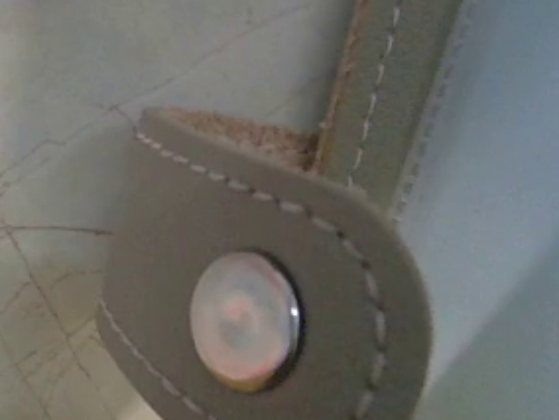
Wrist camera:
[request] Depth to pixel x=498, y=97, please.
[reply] 8.4 centimeters
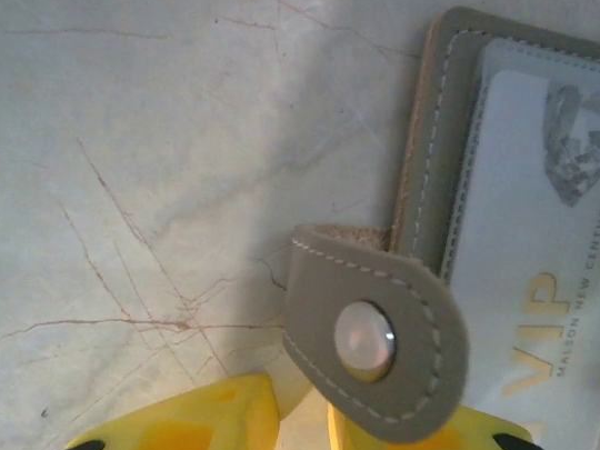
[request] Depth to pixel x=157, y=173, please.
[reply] 7.5 centimeters
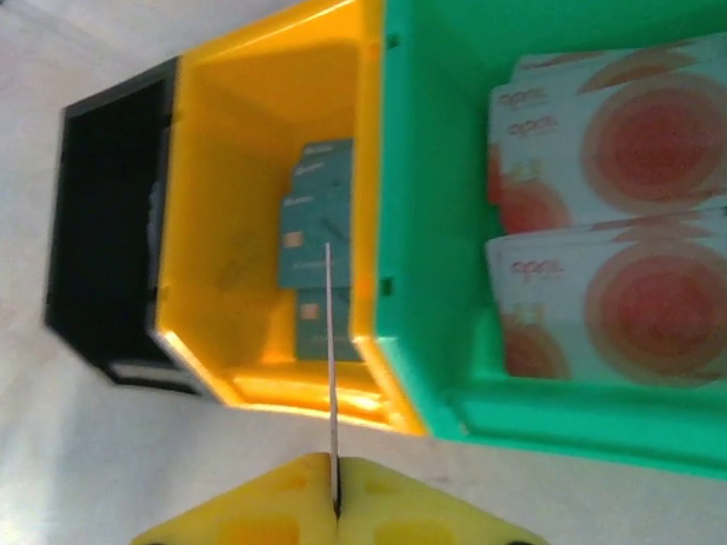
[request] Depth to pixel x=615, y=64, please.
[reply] 22.1 centimeters
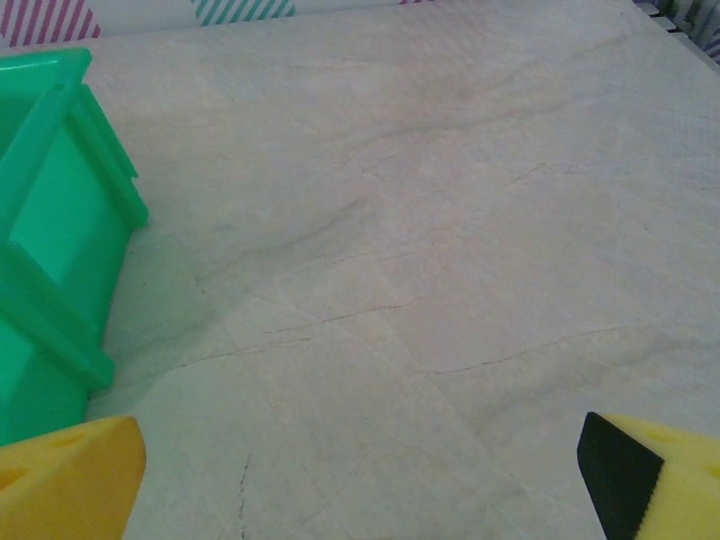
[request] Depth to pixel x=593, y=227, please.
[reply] 21.2 centimeters
